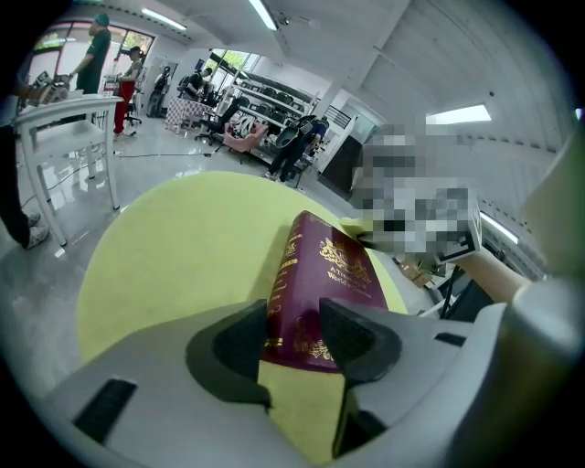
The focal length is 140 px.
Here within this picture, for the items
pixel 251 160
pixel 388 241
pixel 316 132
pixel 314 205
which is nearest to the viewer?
pixel 388 241

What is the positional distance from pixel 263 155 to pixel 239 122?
1070mm

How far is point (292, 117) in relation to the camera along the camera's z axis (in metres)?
2.439

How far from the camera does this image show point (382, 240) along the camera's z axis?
7.93 inches

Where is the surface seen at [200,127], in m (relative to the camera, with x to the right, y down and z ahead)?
(-2.473, -2.856, 2.740)

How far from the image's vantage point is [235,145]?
7.013ft

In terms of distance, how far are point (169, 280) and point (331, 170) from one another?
568.8 cm

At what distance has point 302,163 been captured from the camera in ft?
9.417

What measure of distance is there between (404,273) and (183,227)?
158.48 inches

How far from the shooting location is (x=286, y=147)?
2067 mm

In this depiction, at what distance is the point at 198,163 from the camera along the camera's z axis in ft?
5.316

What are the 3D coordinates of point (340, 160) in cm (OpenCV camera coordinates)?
(192.1, -289.3, 491.7)

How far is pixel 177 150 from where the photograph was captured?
5.150 ft

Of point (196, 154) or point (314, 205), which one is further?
point (196, 154)

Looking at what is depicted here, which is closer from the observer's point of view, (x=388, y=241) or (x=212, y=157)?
(x=388, y=241)

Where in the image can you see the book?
(324,273)

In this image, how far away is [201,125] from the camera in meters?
2.495

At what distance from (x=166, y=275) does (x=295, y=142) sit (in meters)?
2.421
